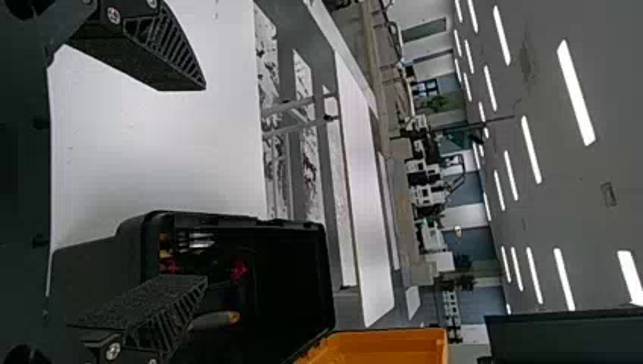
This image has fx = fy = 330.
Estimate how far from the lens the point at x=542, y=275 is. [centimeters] 632.5 centimeters
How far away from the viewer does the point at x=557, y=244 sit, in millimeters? 5239 millimeters
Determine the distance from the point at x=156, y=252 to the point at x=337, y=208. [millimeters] 3191 millimeters
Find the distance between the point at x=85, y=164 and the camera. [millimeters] 356 millimeters
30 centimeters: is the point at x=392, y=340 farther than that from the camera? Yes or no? yes
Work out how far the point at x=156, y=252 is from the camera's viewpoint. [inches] 10.0 inches
